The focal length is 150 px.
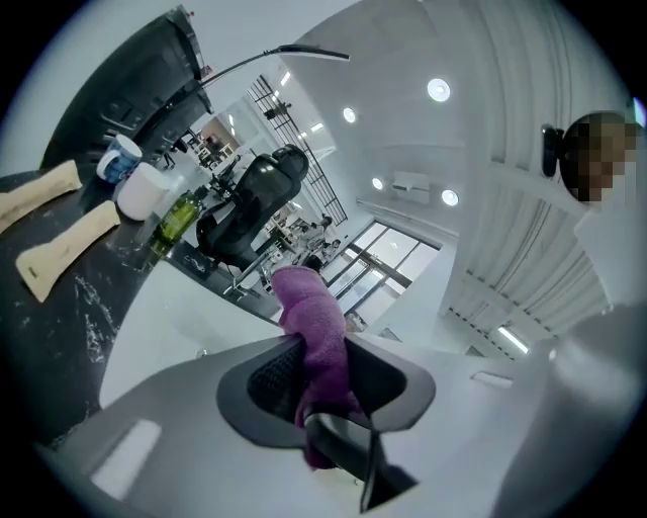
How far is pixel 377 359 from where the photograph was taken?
70mm

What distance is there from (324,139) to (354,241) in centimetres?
450.0

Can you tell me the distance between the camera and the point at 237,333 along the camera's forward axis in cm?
29.8

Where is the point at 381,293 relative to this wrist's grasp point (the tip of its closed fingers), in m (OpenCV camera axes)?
(1.940, 1.133, 4.677)

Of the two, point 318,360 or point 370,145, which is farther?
point 370,145

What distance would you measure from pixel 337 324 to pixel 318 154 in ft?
22.464

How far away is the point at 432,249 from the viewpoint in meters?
4.681

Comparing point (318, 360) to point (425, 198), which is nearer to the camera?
point (318, 360)

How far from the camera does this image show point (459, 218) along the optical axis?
3.797 meters

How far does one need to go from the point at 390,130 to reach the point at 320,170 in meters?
3.051

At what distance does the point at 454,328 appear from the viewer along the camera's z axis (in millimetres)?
2899

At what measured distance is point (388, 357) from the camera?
69 mm

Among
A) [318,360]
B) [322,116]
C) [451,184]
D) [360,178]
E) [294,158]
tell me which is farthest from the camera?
[360,178]

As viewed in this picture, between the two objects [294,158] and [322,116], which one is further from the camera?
[322,116]

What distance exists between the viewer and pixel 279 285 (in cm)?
11.2

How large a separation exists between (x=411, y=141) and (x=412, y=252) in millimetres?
3658

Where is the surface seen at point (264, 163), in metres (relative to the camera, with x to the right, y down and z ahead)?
(-0.373, -0.607, 0.846)

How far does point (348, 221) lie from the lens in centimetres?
724.8

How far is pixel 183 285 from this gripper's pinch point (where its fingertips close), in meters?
0.329

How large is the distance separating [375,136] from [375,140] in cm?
16.0

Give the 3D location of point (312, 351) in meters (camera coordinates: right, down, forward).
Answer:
(-0.007, 0.064, 0.095)

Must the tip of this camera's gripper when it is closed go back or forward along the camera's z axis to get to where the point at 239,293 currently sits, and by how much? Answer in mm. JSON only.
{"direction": "forward", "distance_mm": 303}

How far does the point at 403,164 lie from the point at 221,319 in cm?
596.5

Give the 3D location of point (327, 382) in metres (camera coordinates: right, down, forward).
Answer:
(0.003, 0.087, 0.088)

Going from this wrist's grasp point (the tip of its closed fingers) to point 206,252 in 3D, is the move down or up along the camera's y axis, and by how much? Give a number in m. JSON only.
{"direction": "up", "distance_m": 0.089}

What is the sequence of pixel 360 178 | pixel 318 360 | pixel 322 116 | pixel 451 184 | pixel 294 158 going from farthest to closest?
pixel 360 178 → pixel 322 116 → pixel 451 184 → pixel 294 158 → pixel 318 360

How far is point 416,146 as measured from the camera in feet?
11.436
